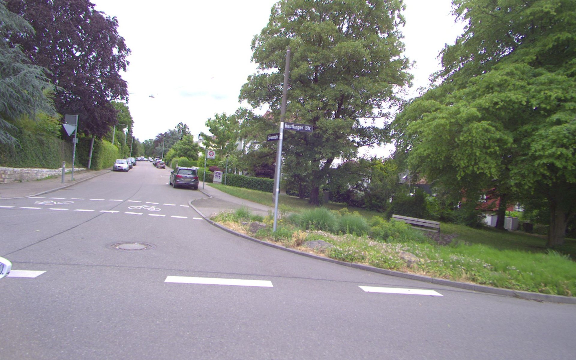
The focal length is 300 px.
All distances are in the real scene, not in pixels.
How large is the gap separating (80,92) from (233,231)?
25761mm

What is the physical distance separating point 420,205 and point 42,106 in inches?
913

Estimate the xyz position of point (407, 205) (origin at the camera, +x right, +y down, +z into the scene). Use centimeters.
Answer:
(841, 119, 2109)

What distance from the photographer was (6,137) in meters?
13.8

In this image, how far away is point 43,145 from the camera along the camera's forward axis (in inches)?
844

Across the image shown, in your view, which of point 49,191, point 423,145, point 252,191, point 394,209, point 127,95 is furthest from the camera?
point 127,95

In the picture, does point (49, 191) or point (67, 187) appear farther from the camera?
point (67, 187)

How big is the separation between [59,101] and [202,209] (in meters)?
21.0

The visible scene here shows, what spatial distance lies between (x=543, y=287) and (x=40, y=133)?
2932 centimetres

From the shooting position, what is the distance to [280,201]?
21703 mm

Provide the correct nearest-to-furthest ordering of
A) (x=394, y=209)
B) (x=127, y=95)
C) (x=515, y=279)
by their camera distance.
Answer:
(x=515, y=279) → (x=394, y=209) → (x=127, y=95)

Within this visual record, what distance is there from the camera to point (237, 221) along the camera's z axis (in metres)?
9.53

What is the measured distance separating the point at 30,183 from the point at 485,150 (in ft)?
70.9

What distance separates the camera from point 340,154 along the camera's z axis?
55.6ft

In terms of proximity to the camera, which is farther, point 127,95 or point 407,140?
point 127,95

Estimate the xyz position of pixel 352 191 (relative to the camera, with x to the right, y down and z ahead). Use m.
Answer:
(5.59, 0.30, 26.39)

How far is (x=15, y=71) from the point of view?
14.4 metres

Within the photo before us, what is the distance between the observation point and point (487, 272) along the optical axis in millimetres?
6029

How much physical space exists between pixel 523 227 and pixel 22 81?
4379 cm

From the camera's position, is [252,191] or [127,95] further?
[127,95]

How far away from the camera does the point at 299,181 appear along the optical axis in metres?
28.0

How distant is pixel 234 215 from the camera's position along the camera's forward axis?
9986mm

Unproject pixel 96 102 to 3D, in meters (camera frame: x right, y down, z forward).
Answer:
(-18.86, -8.08, 28.96)
